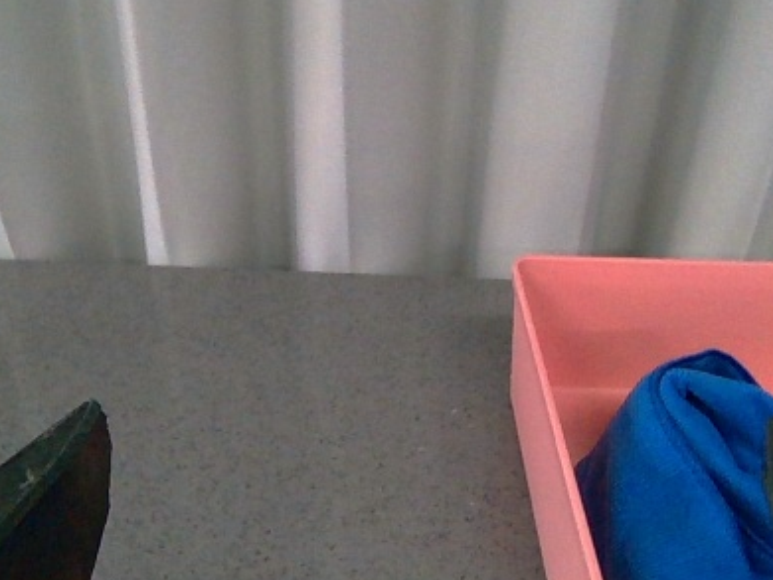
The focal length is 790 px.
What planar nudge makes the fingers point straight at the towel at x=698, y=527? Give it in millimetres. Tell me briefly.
Translate 146 mm to the right and 217 mm down.
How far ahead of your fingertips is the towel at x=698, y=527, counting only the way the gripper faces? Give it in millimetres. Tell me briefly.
Still 170 mm.
